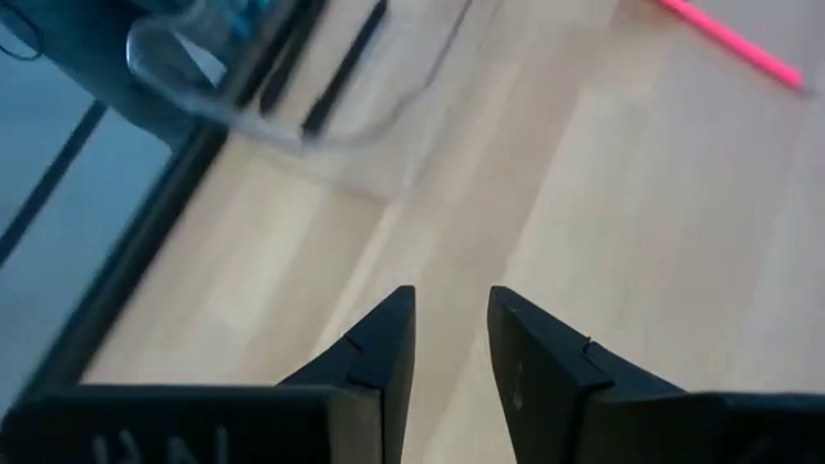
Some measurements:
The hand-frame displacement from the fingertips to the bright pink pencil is 24.2 cm right, 6.5 cm up and 21.1 cm forward.
